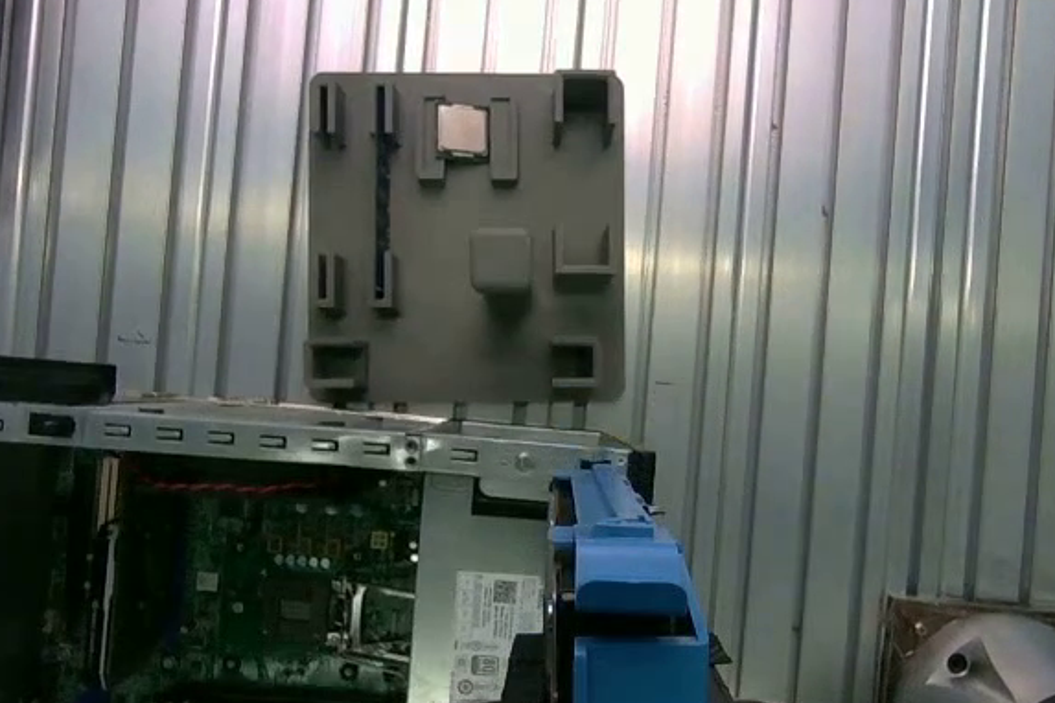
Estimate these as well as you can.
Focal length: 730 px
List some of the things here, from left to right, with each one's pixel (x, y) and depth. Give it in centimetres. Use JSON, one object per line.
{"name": "silver CPU chip", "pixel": [463, 129], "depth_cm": 47.5}
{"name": "gray plastic tray", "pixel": [466, 232], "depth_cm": 48.2}

